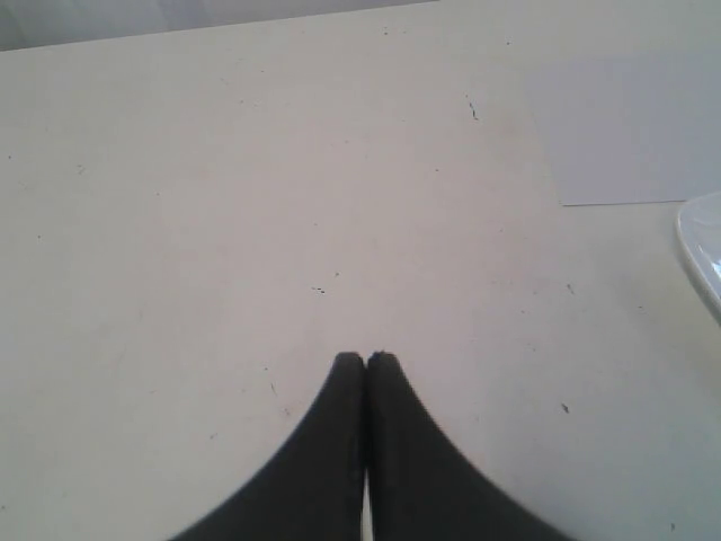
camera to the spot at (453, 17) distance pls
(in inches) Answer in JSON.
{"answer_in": 23.7}
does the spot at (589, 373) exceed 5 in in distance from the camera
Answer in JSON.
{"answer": true}
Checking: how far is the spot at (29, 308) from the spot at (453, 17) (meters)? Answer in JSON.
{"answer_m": 0.491}
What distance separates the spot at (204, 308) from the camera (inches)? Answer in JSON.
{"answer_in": 12.4}
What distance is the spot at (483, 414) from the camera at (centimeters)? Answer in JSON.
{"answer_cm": 24.6}
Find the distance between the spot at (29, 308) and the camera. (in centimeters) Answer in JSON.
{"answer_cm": 33.3}
